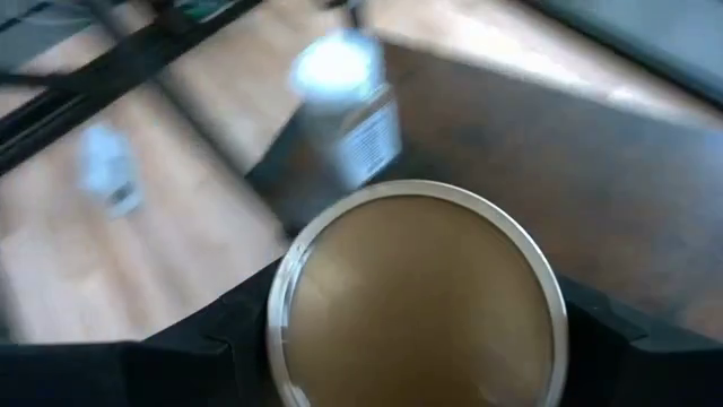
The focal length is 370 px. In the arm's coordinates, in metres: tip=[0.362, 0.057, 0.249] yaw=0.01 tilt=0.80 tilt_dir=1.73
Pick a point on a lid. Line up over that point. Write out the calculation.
Lid: at (418, 320)
Where the gripper would land: (404, 268)
Gap right in the image ≈ 0.004 m
Gap up in the image ≈ -0.019 m
Image right, in the arm's axes = (cos(yaw), sin(yaw)) = (cos(0.01), sin(0.01)) = (1.000, 0.010)
Image up, in the arm's axes = (-sin(yaw), cos(yaw)) = (-0.010, 1.000)
Move = gap right × image right + gap up × image up = 0.004 × (1.000, 0.010) + (-0.019) × (-0.010, 1.000) = (0.004, -0.019) m
Target = tip + move = (0.362, 0.057) + (0.004, -0.019) = (0.366, 0.038) m
Length of the move = √(0.004² + (-0.019)²) = 0.019 m
Lined up already (within 0.02 m)? 0.019 < 0.02, so yes
